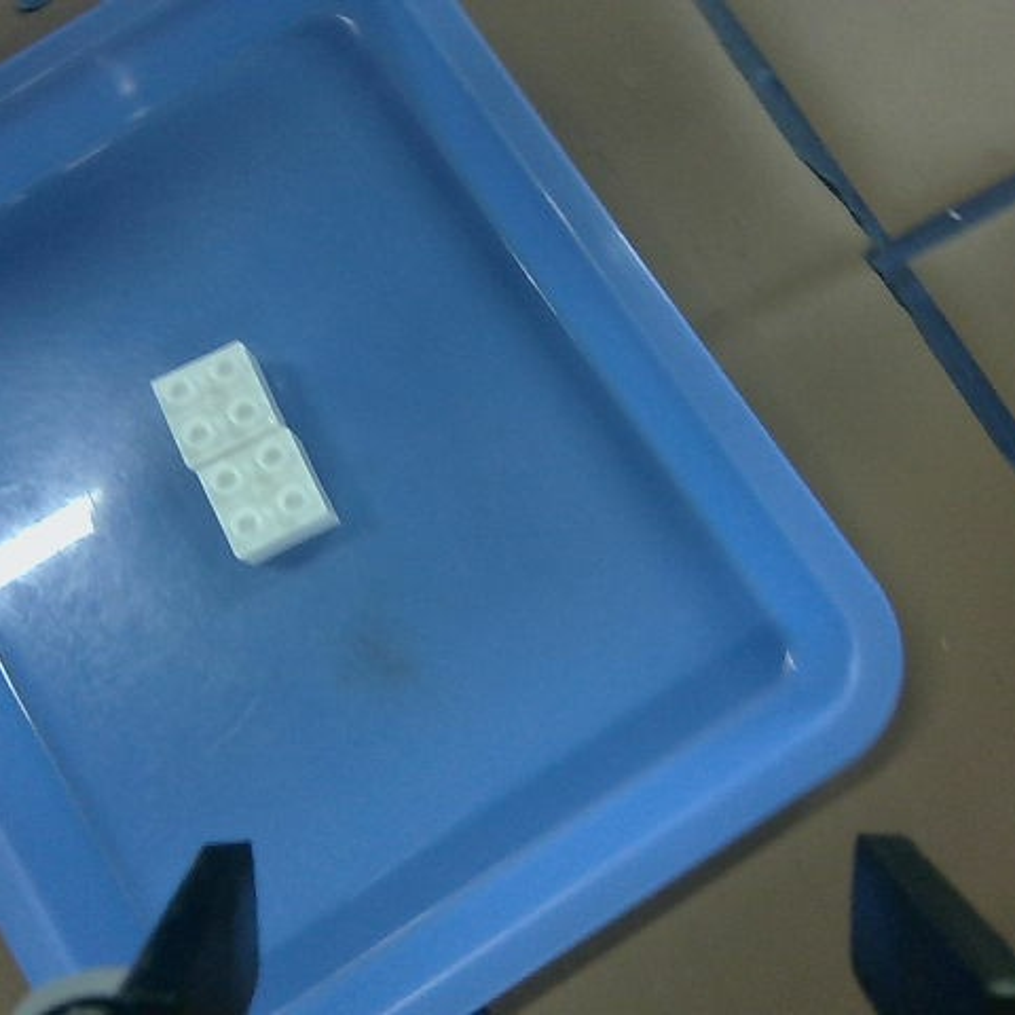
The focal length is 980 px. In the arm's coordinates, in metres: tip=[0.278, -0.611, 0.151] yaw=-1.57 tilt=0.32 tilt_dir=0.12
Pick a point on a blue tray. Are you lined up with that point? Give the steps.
Blue tray: at (582, 639)
Going straight down, the gripper lands at: (538, 792)
Error right in the picture ≈ 0.015 m
Error up in the picture ≈ 0.047 m
Picture right, in the arm's axes = (cos(yaw), sin(yaw)) = (cos(-1.57), sin(-1.57)) = (0.001, -1.000)
Picture up, in the arm's axes = (-sin(yaw), cos(yaw)) = (1.000, 0.001)
Move = error right · picture right + error up · picture up = 0.015 · (0.001, -1.000) + 0.047 · (1.000, 0.001) = (0.047, -0.015) m
New position = tip + move = (0.278, -0.611) + (0.047, -0.015) = (0.325, -0.626) m
Distance to move = √(0.047² + (-0.015)²) = 0.049 m
Lined up (within 0.02 m)? 0.049 ≥ 0.02, so no
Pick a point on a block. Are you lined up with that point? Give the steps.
Block: at (263, 487)
Going straight down, the gripper lands at: (538, 792)
Error right in the picture ≈ -0.083 m
Error up in the picture ≈ 0.095 m
Picture right, in the arm's axes = (cos(yaw), sin(yaw)) = (cos(-1.57), sin(-1.57)) = (0.001, -1.000)
Picture up, in the arm's axes = (-sin(yaw), cos(yaw)) = (1.000, 0.001)
Move = error right · picture right + error up · picture up = -0.083 · (0.001, -1.000) + 0.095 · (1.000, 0.001) = (0.095, 0.083) m
New position = tip + move = (0.278, -0.611) + (0.095, 0.083) = (0.373, -0.528) m
Distance to move = √(0.095² + 0.083²) = 0.126 m
Lined up (within 0.02 m)? 0.126 ≥ 0.02, so no
